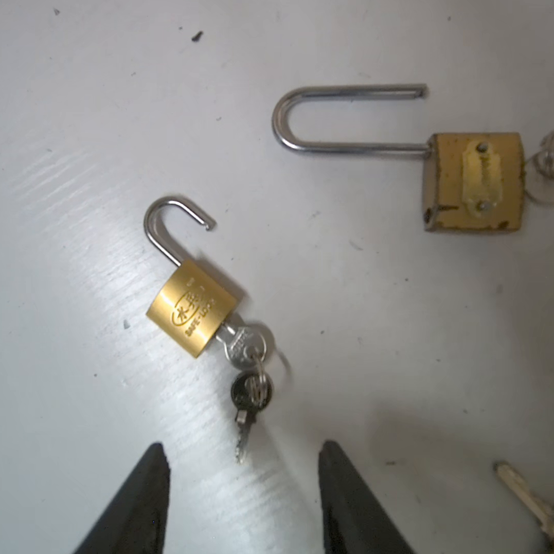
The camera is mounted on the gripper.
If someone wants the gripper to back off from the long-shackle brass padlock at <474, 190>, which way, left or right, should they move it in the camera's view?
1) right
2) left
2
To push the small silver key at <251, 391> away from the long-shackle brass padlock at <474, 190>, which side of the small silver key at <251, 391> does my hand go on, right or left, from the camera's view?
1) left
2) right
2
